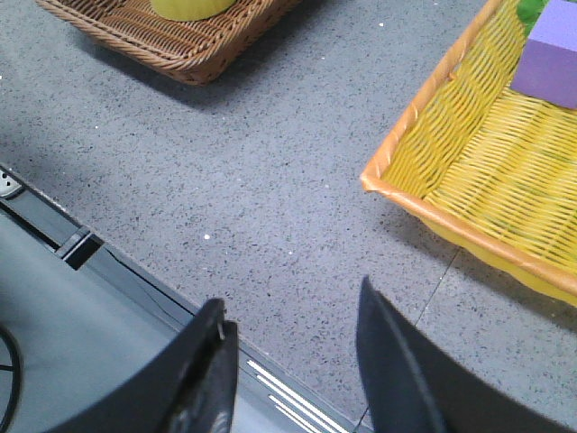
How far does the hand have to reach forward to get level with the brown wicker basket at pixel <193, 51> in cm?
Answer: 32.8
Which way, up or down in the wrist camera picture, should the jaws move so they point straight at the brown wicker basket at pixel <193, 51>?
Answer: up
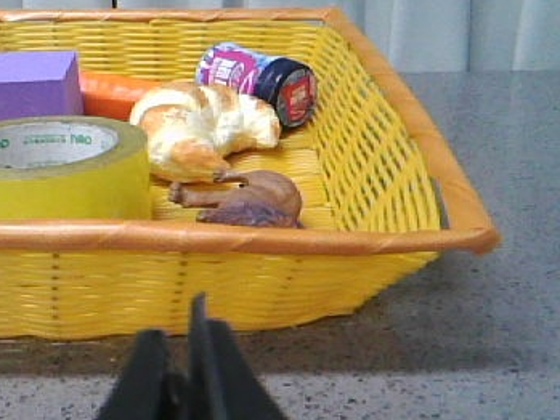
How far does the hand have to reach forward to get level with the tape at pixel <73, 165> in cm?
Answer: 23.0
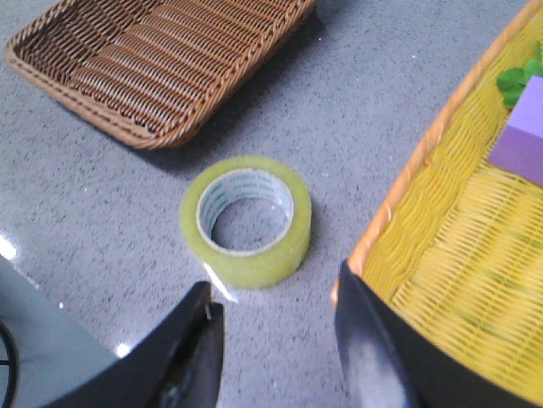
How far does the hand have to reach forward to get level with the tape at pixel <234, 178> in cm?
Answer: 25.7
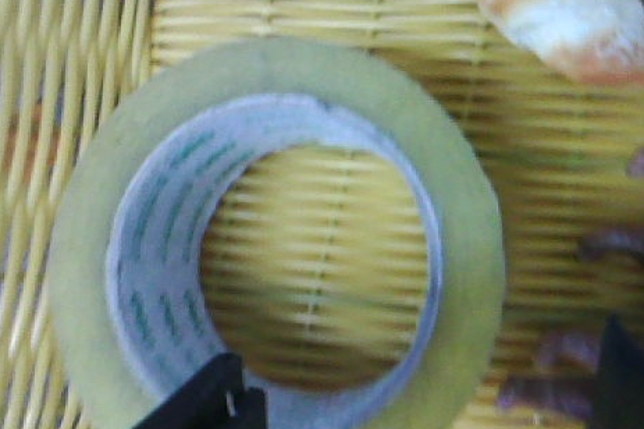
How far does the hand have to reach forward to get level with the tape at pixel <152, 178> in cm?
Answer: 6.5
